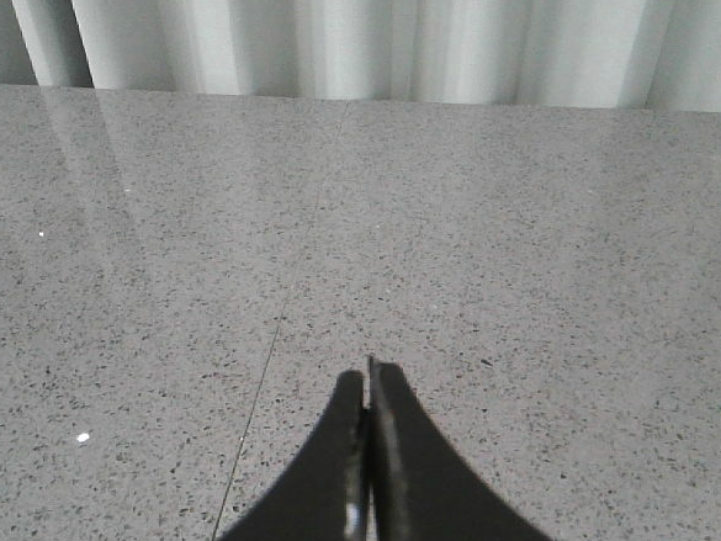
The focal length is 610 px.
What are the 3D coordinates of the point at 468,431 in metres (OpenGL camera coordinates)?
(0.055, -0.081, -0.310)

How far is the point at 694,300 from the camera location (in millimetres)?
388

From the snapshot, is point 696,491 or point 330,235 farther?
point 330,235

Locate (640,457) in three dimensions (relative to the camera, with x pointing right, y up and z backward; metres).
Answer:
(0.135, -0.090, -0.299)

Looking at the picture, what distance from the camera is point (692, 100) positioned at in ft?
2.081

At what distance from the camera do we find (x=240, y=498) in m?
0.282

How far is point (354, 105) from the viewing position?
0.620 m

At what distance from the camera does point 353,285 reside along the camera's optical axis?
0.397 metres

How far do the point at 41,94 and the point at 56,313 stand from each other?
0.365 m

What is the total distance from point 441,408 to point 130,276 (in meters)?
0.222

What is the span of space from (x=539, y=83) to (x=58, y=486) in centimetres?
57.2

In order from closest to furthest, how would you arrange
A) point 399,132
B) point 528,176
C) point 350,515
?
1. point 350,515
2. point 528,176
3. point 399,132

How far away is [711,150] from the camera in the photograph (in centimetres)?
54.4

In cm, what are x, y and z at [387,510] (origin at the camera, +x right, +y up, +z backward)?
(0.4, -3.2, -8.3)

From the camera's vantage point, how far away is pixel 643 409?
322 mm

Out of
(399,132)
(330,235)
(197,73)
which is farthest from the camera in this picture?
(197,73)

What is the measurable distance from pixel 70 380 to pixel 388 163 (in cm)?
30.5

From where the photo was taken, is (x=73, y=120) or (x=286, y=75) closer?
(x=73, y=120)

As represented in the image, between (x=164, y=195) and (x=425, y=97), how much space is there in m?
0.309

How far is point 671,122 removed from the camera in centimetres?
58.9

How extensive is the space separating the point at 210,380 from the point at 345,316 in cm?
8.9

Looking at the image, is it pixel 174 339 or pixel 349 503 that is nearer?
pixel 349 503

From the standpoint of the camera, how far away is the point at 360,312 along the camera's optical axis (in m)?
0.377
